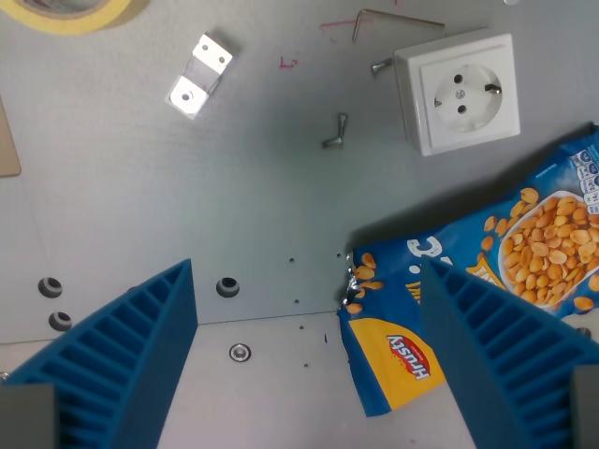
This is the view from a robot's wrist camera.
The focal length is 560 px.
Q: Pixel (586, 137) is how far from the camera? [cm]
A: 43.2 cm
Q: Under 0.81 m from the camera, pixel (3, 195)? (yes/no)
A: yes
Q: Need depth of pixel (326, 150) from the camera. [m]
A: 0.450 m
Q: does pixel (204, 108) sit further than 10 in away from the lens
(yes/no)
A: yes
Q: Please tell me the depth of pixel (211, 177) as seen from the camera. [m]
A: 0.457 m
